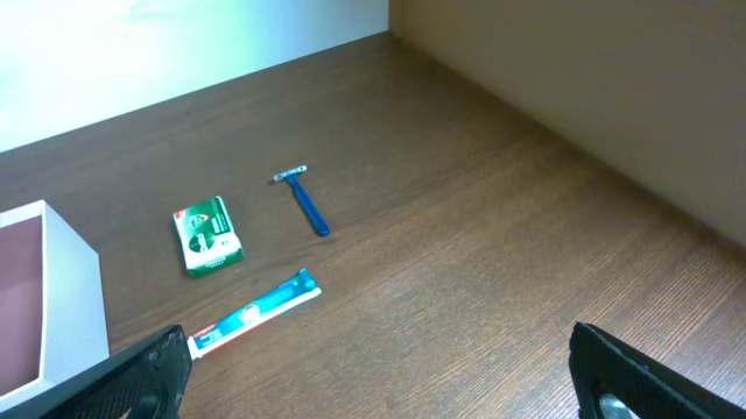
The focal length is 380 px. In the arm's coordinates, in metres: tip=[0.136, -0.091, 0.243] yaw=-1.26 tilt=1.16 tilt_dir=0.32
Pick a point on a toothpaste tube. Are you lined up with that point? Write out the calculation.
Toothpaste tube: pixel (298, 290)
Where the gripper would land if lowered straight down: below the image
Offset right in the image ~ -0.078 m
Offset up in the image ~ 0.156 m
Image right, in the arm's axes = (cos(yaw), sin(yaw)) = (cos(-1.26), sin(-1.26)) = (0.306, -0.952)
Image up, in the arm's axes = (-sin(yaw), cos(yaw)) = (0.952, 0.306)
Move = offset right * image right + offset up * image up = -0.078 * (0.306, -0.952) + 0.156 * (0.952, 0.306) = (0.125, 0.122) m
New position = tip + move = (0.136, -0.091) + (0.125, 0.122) = (0.261, 0.031) m
Distance to move = sqrt(0.125**2 + 0.122**2) = 0.175 m
Lined up (within 0.02 m)? 0.175 >= 0.02, so no
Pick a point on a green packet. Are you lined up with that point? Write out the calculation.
Green packet: pixel (211, 244)
Where the gripper would land if lowered straight down: below the image
Offset right in the image ~ -0.175 m
Offset up in the image ~ 0.200 m
Image right, in the arm's axes = (cos(yaw), sin(yaw)) = (cos(-1.26), sin(-1.26)) = (0.306, -0.952)
Image up, in the arm's axes = (-sin(yaw), cos(yaw)) = (0.952, 0.306)
Move = offset right * image right + offset up * image up = -0.175 * (0.306, -0.952) + 0.200 * (0.952, 0.306) = (0.137, 0.228) m
New position = tip + move = (0.136, -0.091) + (0.137, 0.228) = (0.273, 0.137) m
Distance to move = sqrt(0.137**2 + 0.228**2) = 0.266 m
Lined up (within 0.02 m)? 0.266 >= 0.02, so no
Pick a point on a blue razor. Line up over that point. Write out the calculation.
Blue razor: pixel (288, 175)
Where the gripper would land if lowered straight down: below the image
Offset right in the image ~ -0.115 m
Offset up in the image ~ 0.328 m
Image right, in the arm's axes = (cos(yaw), sin(yaw)) = (cos(-1.26), sin(-1.26)) = (0.306, -0.952)
Image up, in the arm's axes = (-sin(yaw), cos(yaw)) = (0.952, 0.306)
Move = offset right * image right + offset up * image up = -0.115 * (0.306, -0.952) + 0.328 * (0.952, 0.306) = (0.277, 0.210) m
New position = tip + move = (0.136, -0.091) + (0.277, 0.210) = (0.413, 0.119) m
Distance to move = sqrt(0.277**2 + 0.210**2) = 0.348 m
Lined up to begin with (within 0.02 m)? 0.348 >= 0.02, so no
